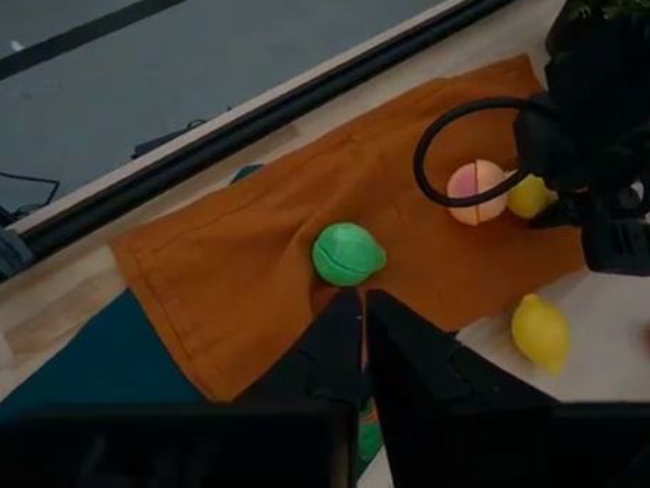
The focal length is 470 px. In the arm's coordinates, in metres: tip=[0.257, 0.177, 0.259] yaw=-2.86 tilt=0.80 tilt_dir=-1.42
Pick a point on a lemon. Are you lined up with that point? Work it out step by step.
Lemon: pixel (540, 329)
Where the gripper would land if lowered vertically: (291, 410)
Offset right in the picture ≈ 0.190 m
Offset up in the picture ≈ 0.056 m
Picture right, in the arm's axes = (cos(yaw), sin(yaw)) = (cos(-2.86), sin(-2.86)) = (-0.961, -0.278)
Picture up, in the arm's axes = (-sin(yaw), cos(yaw)) = (0.278, -0.961)
Move = offset right × picture right + offset up × picture up = 0.190 × (-0.961, -0.278) + 0.056 × (0.278, -0.961) = (-0.167, -0.107) m
Target = tip + move = (0.257, 0.177) + (-0.167, -0.107) = (0.090, 0.070) m
Length of the move = √((-0.167)² + (-0.107)²) = 0.198 m
Lined up (within 0.02 m)? 0.198 ≥ 0.02, so no
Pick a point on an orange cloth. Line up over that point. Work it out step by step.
Orange cloth: pixel (215, 265)
Where the gripper would land if lowered vertically: (291, 410)
Offset right in the picture ≈ -0.065 m
Offset up in the picture ≈ 0.108 m
Picture right, in the arm's axes = (cos(yaw), sin(yaw)) = (cos(-2.86), sin(-2.86)) = (-0.961, -0.278)
Picture up, in the arm's axes = (-sin(yaw), cos(yaw)) = (0.278, -0.961)
Move = offset right × picture right + offset up × picture up = -0.065 × (-0.961, -0.278) + 0.108 × (0.278, -0.961) = (0.092, -0.086) m
Target = tip + move = (0.257, 0.177) + (0.092, -0.086) = (0.349, 0.091) m
Length of the move = √(0.092² + (-0.086)²) = 0.126 m
Lined up before moving (within 0.02 m)? 0.126 ≥ 0.02, so no
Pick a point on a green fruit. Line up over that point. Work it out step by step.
Green fruit: pixel (350, 256)
Where the gripper would land if lowered vertically: (291, 410)
Offset right in the picture ≈ 0.039 m
Offset up in the picture ≈ 0.106 m
Picture right, in the arm's axes = (cos(yaw), sin(yaw)) = (cos(-2.86), sin(-2.86)) = (-0.961, -0.278)
Picture up, in the arm's axes = (-sin(yaw), cos(yaw)) = (0.278, -0.961)
Move = offset right × picture right + offset up × picture up = 0.039 × (-0.961, -0.278) + 0.106 × (0.278, -0.961) = (-0.008, -0.113) m
Target = tip + move = (0.257, 0.177) + (-0.008, -0.113) = (0.249, 0.064) m
Length of the move = √((-0.008)² + (-0.113)²) = 0.113 m
Lined up before moving (within 0.02 m)? 0.113 ≥ 0.02, so no
